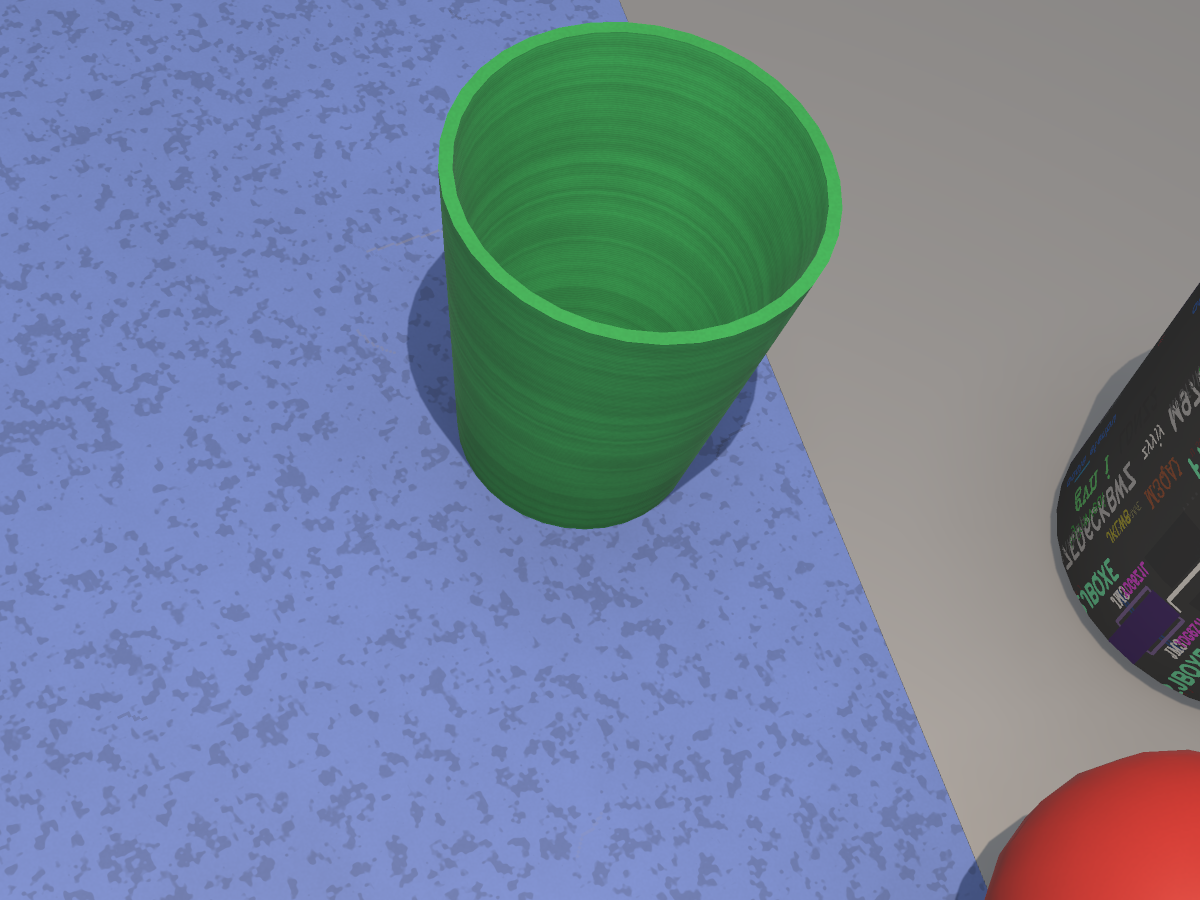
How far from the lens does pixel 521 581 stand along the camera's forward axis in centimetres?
46.0

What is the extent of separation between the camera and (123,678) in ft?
1.42

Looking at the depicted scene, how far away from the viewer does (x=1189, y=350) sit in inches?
16.35

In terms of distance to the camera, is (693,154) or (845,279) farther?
(845,279)

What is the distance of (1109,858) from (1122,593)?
100mm

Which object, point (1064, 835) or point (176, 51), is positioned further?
point (176, 51)

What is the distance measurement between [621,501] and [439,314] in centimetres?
7.8

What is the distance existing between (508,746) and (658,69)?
0.16 metres

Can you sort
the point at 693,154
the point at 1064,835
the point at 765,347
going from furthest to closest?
the point at 693,154, the point at 765,347, the point at 1064,835

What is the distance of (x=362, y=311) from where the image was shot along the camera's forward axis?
494 millimetres

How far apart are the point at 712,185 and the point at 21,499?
18.0 cm

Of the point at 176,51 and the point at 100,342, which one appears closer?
the point at 100,342

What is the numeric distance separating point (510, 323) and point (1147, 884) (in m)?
0.17

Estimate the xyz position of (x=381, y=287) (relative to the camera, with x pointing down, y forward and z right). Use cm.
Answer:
(-4.3, 49.8, -5.7)

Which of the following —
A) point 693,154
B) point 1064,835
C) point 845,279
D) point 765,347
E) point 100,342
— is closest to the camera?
point 1064,835

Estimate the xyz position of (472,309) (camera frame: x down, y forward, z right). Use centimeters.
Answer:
(-3.0, 40.2, -2.7)

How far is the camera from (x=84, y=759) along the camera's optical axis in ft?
1.38

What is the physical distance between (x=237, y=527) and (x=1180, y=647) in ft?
0.74

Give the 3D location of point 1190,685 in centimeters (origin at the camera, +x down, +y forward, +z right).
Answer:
(5.7, 46.0, 14.3)

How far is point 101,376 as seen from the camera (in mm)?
472

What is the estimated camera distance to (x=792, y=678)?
1.502 feet

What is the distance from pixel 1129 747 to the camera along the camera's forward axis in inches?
18.18

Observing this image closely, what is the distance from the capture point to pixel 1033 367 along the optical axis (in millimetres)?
517
